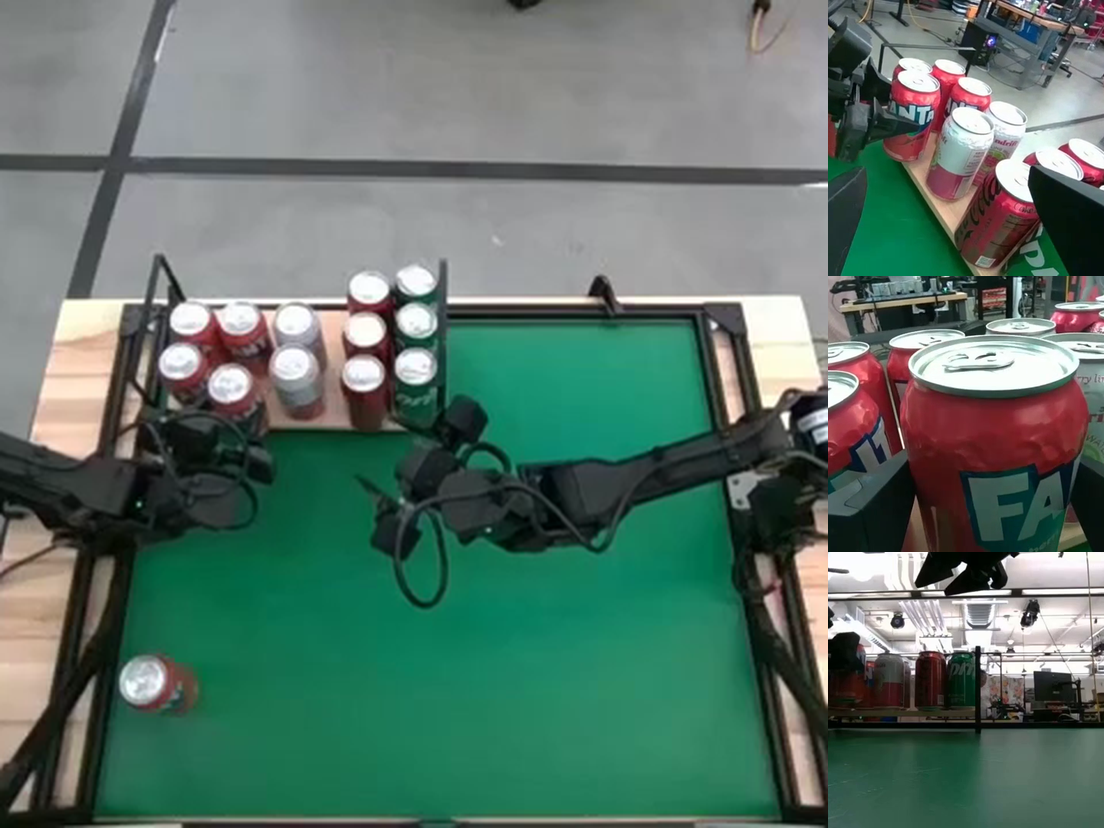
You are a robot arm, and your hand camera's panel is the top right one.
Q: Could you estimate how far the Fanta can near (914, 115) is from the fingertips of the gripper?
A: The gap is 8.3 in.
